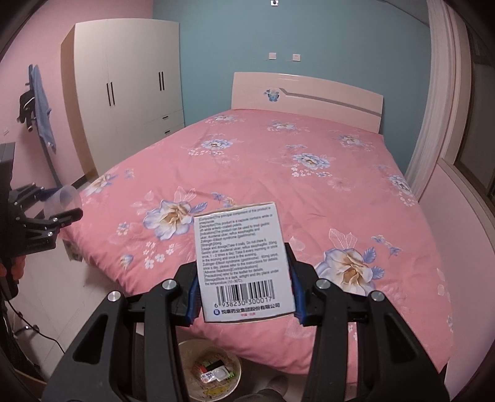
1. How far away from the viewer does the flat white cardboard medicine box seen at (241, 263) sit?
Maybe 3.5 inches.
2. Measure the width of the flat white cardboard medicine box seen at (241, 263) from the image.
About 1.8 inches, judging by the image.
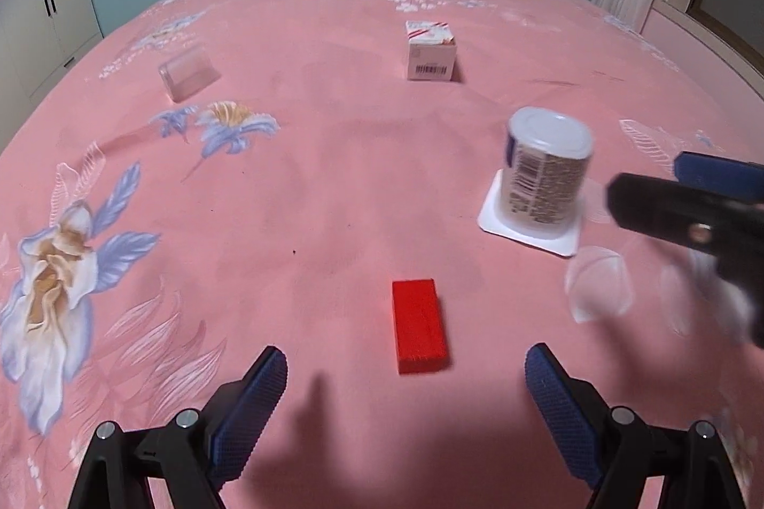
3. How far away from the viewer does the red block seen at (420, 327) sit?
Maybe 5.4 inches.
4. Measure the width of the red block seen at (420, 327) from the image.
About 0.8 inches, judging by the image.
